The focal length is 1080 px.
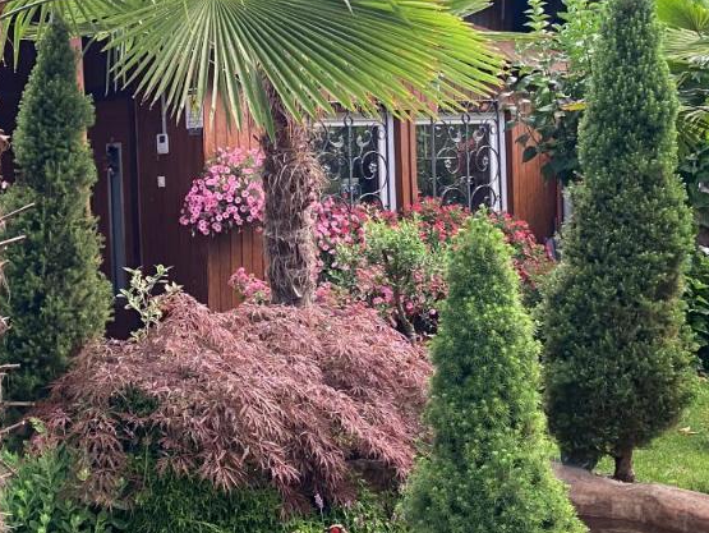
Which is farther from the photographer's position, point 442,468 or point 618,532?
point 618,532

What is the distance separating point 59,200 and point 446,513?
3264 mm

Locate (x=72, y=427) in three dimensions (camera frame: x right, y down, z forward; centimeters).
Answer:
(-125, 72, 469)

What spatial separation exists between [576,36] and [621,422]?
14.1 feet

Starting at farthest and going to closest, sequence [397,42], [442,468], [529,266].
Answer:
[529,266] > [397,42] > [442,468]

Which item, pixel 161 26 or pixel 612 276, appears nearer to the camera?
pixel 161 26

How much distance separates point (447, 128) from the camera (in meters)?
11.8

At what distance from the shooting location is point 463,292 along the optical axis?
10.8 feet

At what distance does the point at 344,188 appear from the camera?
1056 cm

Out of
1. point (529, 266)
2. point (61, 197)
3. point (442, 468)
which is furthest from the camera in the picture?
point (529, 266)

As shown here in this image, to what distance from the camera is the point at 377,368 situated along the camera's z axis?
5.41 metres

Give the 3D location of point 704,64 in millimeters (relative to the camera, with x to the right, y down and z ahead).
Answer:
(2180, -1282, 7129)

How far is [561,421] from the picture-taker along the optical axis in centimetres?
636

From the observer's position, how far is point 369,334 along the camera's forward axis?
5.74 m

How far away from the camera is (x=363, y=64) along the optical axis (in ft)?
14.0

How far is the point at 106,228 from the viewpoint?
10.1m

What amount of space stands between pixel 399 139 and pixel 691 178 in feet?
9.10

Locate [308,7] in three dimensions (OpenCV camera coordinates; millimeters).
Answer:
(-189, -1058, 4365)

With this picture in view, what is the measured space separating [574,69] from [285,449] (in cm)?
592

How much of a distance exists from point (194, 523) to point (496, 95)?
7750 millimetres

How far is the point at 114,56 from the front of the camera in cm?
979

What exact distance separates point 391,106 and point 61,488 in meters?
2.12

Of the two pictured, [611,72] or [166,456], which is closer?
[166,456]
